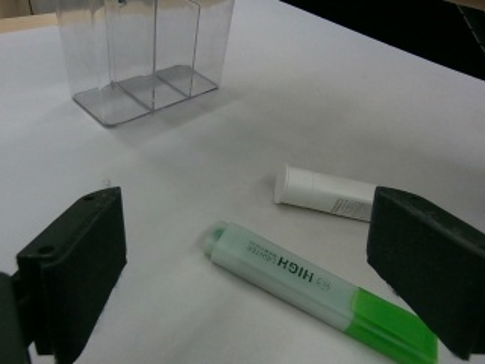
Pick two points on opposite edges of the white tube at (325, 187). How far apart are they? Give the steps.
Actual size ≈ 2.3 cm
Endpoints: (321, 209), (328, 175)
Size in the image = √((328 - 321)² + (209 - 175)²) = 35 px
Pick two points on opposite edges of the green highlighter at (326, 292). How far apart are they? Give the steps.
Actual size ≈ 2.3 cm
Endpoints: (314, 316), (335, 276)
Size in the image = √((335 - 314)² + (316 - 276)²) = 45 px
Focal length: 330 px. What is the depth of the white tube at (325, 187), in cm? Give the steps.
Distance = focal length · actual size / size in the image = 330 · 2.3 / 35 = 21.7 cm
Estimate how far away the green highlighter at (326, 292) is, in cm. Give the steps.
Distance = focal length · actual size / size in the image = 330 · 2.3 / 45 = 16.9 cm
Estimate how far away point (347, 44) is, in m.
0.480
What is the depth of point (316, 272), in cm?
16.9
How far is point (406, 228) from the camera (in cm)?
8.4
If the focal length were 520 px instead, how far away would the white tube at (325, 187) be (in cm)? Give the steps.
Distance = focal length · actual size / size in the image = 520 · 2.3 / 35 = 34.2 cm
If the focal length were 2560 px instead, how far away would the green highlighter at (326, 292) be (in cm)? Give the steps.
Distance = focal length · actual size / size in the image = 2560 · 2.3 / 45 = 130.8 cm
